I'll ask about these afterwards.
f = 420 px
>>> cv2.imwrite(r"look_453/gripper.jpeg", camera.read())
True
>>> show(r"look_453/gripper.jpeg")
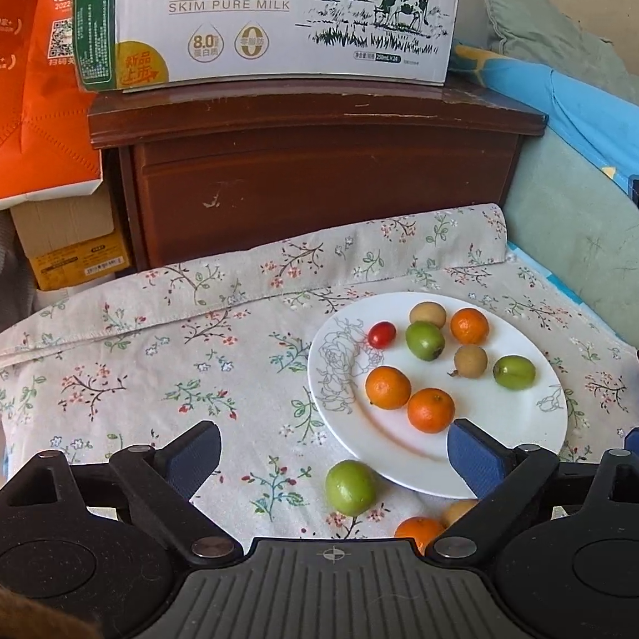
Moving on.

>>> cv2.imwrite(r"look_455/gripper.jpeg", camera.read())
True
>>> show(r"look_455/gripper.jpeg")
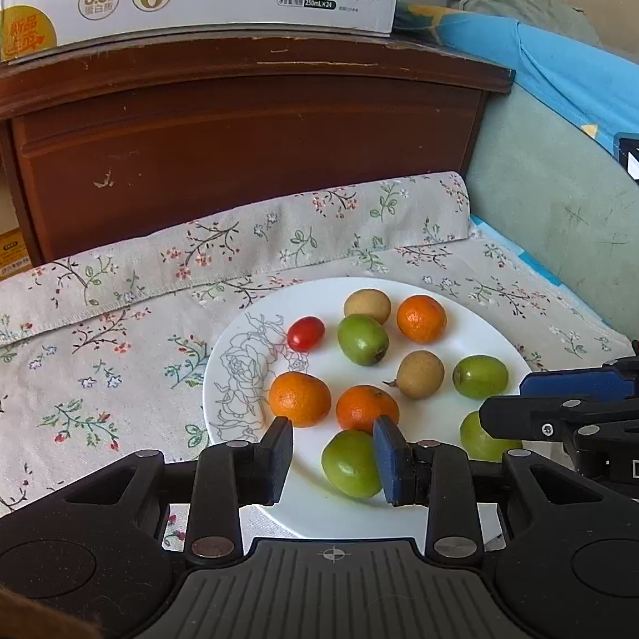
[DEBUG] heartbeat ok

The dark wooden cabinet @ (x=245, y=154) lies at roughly 29.5cm from the camera.
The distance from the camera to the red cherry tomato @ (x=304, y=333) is 24.6cm.
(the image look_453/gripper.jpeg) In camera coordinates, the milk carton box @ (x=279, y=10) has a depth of 28.2cm.
